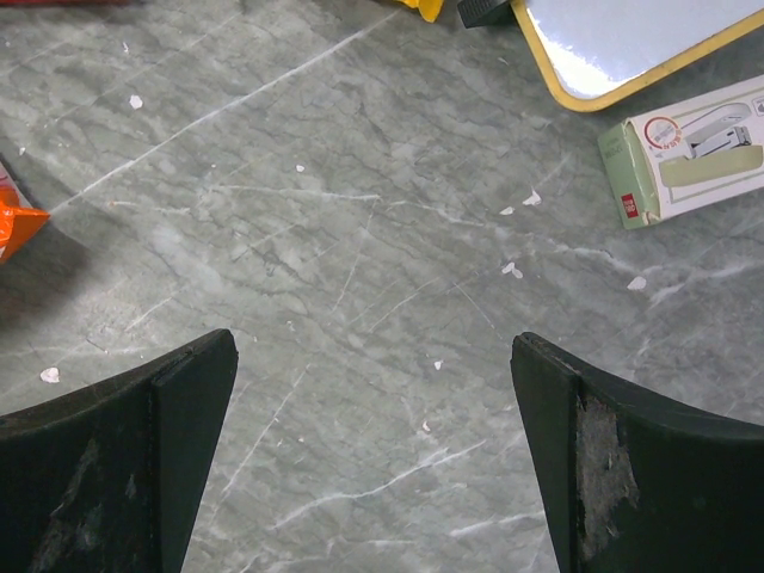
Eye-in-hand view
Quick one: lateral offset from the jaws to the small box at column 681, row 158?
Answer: Roughly 145 mm to the right.
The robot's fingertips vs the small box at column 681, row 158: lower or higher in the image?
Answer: In the image, the robot's fingertips appear lower than the small box at column 681, row 158.
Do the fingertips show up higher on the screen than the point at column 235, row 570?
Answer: Yes.
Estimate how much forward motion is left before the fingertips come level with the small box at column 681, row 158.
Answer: About 110 mm.
